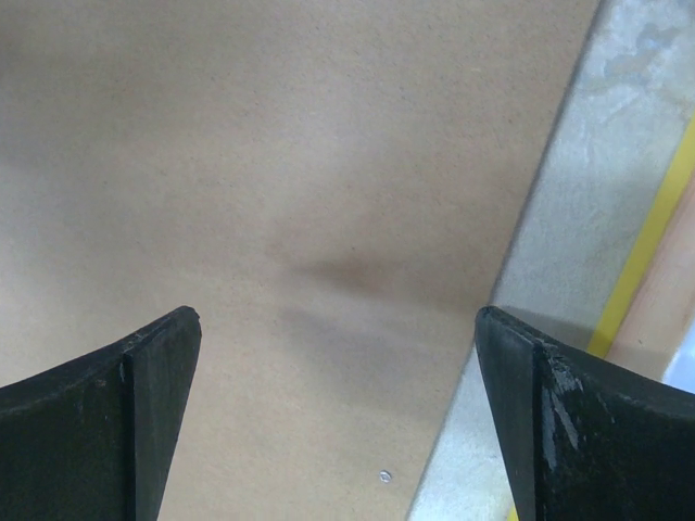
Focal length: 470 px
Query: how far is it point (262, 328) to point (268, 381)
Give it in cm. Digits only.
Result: 2.4
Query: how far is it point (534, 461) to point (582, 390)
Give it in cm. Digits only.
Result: 3.0
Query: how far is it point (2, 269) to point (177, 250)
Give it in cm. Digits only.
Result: 12.0
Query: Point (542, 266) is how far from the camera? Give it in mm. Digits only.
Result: 143
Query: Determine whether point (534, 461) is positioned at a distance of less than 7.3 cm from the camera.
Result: Nope
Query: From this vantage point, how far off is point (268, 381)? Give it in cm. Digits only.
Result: 19.6
